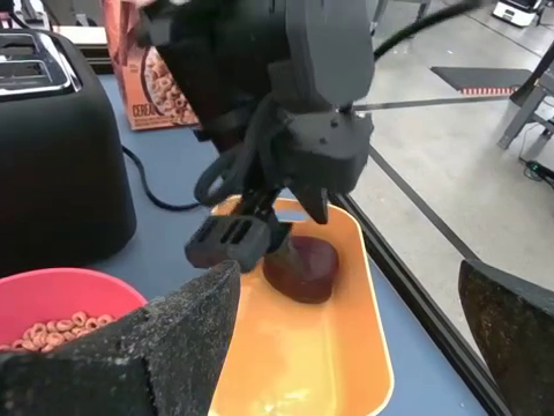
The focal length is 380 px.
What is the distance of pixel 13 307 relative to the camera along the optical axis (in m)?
0.278

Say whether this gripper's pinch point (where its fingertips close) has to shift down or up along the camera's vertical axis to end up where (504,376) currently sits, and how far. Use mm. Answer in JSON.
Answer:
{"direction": "down", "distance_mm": 19}

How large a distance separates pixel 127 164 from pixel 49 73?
0.692ft

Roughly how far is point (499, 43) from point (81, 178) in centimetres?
476.8

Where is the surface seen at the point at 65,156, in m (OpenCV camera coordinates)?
(-0.151, -0.037, 0.283)

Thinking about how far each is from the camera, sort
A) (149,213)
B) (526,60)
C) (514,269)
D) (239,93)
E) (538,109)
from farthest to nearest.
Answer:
(526,60) → (538,109) → (514,269) → (149,213) → (239,93)

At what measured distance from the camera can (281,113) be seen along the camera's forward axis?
239mm

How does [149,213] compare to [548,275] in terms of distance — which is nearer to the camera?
[149,213]

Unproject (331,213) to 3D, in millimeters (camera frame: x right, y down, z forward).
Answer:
(57, 5, 382)

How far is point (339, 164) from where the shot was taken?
0.766 feet

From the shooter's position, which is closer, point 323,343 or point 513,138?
point 323,343

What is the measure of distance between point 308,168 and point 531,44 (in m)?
4.976

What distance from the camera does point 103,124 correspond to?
0.289 metres

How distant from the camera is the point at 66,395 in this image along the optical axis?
4.5cm

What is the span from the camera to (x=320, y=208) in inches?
13.32

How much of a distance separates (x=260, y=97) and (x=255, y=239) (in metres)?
0.087

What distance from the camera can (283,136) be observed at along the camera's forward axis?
24.6 cm

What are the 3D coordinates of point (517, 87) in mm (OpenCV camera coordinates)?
(2114, -1062, 3087)

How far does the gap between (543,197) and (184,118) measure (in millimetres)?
2298

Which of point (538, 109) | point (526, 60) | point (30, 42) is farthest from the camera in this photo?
point (526, 60)

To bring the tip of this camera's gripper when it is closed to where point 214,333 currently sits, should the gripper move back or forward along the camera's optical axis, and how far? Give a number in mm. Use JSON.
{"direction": "back", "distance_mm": 20}

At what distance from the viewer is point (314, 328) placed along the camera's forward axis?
360 millimetres

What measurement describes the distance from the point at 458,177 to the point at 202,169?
6.361 ft

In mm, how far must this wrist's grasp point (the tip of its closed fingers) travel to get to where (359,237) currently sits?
254

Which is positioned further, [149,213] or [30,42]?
[149,213]

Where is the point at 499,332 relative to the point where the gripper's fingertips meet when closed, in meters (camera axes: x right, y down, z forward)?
(0.031, 0.010, -0.025)

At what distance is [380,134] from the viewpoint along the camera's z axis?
2.241 meters
